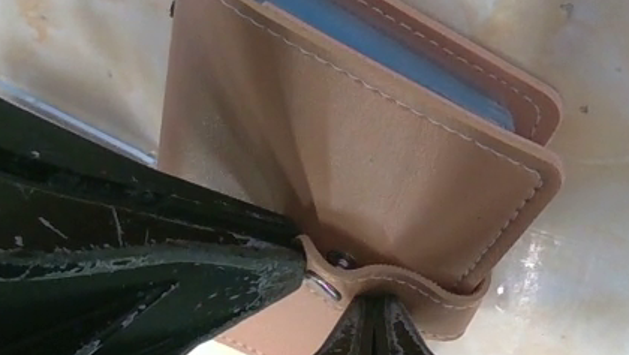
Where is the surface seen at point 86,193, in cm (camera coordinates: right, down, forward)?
(-3.5, 0.3, 10.5)

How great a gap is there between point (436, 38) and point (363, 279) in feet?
0.171

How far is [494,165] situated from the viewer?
11.1 cm

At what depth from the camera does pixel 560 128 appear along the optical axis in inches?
4.52

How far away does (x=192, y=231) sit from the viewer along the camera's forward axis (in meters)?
0.114

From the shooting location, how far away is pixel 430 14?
11.7cm

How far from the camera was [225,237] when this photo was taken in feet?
0.397

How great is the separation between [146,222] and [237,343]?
0.101 meters

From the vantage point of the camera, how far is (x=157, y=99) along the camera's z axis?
169mm

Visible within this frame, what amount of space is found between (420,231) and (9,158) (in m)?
0.071

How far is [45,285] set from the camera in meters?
0.098

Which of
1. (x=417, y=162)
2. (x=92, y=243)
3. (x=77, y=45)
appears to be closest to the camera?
(x=92, y=243)

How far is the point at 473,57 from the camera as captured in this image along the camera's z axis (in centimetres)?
11.3

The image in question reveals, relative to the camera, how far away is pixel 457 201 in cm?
11.8

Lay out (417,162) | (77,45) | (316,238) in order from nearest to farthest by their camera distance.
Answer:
(417,162), (316,238), (77,45)

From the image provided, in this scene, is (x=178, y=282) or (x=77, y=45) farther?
(x=77, y=45)

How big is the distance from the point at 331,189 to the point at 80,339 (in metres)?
0.052

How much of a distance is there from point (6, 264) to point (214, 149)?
0.063m

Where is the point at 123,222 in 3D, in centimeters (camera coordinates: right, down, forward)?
(-2.9, 0.7, 10.2)

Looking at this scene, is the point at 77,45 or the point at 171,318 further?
the point at 77,45

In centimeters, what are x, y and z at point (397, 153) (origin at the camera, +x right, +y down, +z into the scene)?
(1.5, -0.4, 11.8)

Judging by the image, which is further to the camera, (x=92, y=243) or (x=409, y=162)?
(x=409, y=162)

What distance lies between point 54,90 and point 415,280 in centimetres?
11.8
